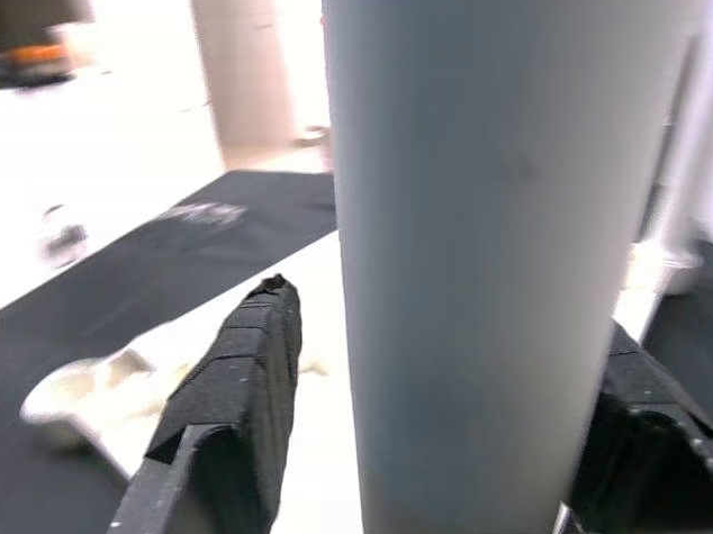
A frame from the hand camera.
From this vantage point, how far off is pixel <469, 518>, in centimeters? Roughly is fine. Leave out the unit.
7
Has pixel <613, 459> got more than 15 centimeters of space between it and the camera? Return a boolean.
false
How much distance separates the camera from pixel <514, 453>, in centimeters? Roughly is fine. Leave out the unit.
6
